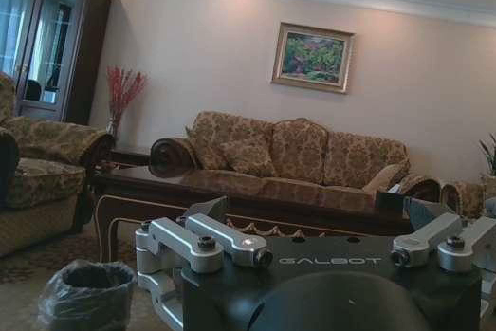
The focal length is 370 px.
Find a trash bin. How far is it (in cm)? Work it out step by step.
Position in the image: (87, 300)
Edges: (40, 302), (131, 302)
Apparent size = 131 - 40 = 91 px
True size: about 24.6 cm
Depth = focal length * true size / apparent size = 370 * 24.6 / 91 = 100.0 cm
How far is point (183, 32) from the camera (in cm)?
370.3
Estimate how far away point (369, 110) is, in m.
3.677
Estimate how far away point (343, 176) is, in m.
3.275
